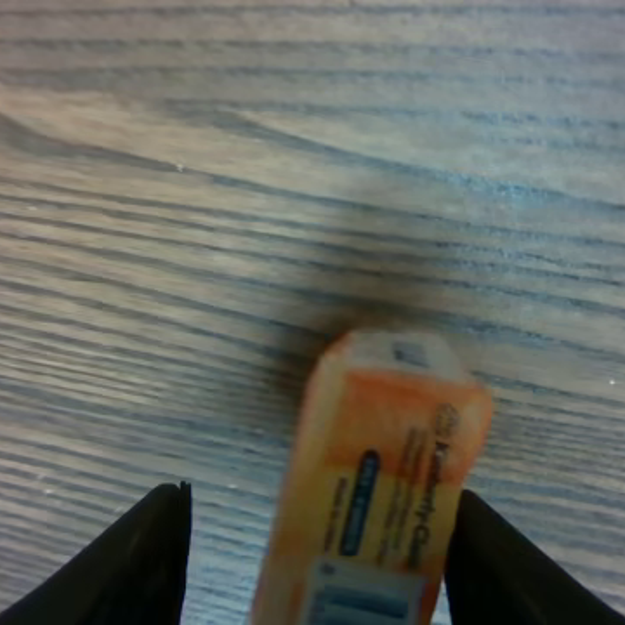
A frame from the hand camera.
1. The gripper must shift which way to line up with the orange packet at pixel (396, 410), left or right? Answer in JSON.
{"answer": "right"}
